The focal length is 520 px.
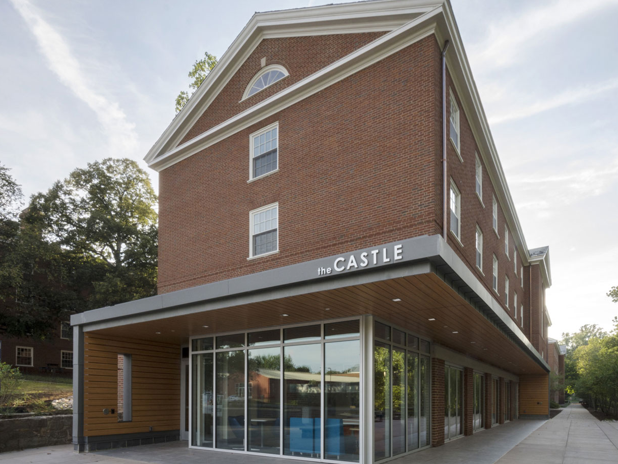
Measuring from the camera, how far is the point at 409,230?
411 inches

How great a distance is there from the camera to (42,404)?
1826 centimetres

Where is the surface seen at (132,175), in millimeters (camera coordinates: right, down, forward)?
(-13036, -4154, 38986)

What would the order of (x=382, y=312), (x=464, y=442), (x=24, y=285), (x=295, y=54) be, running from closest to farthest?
(x=382, y=312) → (x=295, y=54) → (x=464, y=442) → (x=24, y=285)

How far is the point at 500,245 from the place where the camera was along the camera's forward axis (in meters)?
21.3

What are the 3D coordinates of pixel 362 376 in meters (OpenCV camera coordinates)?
(1.21, 3.27, 11.79)

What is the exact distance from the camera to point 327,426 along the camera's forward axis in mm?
12213

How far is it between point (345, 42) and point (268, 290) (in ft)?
21.6

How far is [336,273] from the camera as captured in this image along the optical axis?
9.39 meters

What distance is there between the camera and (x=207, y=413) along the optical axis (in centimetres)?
1539

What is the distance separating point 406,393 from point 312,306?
447cm

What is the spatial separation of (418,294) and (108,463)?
875 cm

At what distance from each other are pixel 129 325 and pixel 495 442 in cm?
1267

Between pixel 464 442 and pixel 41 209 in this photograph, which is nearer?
pixel 464 442

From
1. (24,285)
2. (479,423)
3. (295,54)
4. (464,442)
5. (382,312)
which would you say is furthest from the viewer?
(24,285)

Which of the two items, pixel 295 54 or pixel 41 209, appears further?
pixel 41 209

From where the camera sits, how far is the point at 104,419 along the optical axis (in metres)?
15.2

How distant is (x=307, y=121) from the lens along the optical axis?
522 inches

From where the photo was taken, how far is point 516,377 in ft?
121

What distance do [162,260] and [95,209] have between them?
73.3ft

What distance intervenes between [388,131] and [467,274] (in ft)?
11.6

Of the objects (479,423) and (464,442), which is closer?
(464,442)

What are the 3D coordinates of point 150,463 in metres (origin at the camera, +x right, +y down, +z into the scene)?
(-3.83, 5.59, 12.70)
